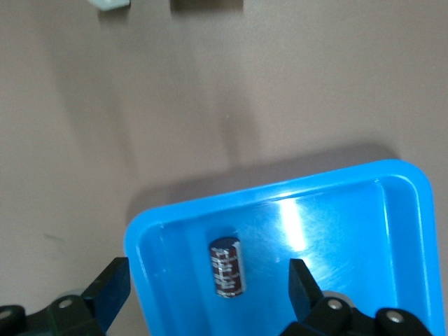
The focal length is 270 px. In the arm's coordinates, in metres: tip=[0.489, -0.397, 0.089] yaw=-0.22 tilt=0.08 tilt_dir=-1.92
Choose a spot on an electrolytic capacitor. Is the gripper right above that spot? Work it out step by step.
Electrolytic capacitor: at (227, 267)
Where the gripper would land: (216, 219)
Gap right in the image ~ 0.011 m
Gap up in the image ~ -0.034 m
Image right, in the arm's axes = (cos(yaw), sin(yaw)) = (cos(-0.22), sin(-0.22)) = (0.976, -0.218)
Image up, in the arm's axes = (-sin(yaw), cos(yaw)) = (0.218, 0.976)
Move = gap right * image right + gap up * image up = 0.011 * (0.976, -0.218) + (-0.034) * (0.218, 0.976) = (0.003, -0.036) m
New position = tip + move = (0.489, -0.397) + (0.003, -0.036) = (0.492, -0.433) m
Distance to move = sqrt(0.003**2 + (-0.036)**2) = 0.036 m
Lined up (within 0.02 m)? 0.036 >= 0.02, so no
